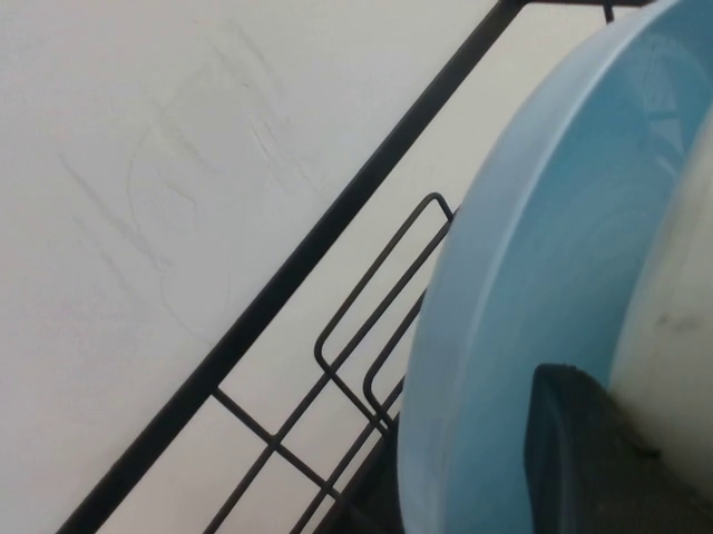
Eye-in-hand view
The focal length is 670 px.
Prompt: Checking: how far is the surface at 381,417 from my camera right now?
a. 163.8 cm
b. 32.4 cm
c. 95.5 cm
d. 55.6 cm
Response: b. 32.4 cm

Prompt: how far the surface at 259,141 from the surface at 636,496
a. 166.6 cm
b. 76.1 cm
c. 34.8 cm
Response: c. 34.8 cm

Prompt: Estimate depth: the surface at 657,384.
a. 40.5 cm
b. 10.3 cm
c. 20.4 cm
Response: b. 10.3 cm

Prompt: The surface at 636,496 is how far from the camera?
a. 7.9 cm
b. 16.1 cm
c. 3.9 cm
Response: a. 7.9 cm

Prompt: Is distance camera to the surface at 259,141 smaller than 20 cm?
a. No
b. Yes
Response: a. No

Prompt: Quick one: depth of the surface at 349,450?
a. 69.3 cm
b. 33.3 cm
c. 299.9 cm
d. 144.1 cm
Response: b. 33.3 cm

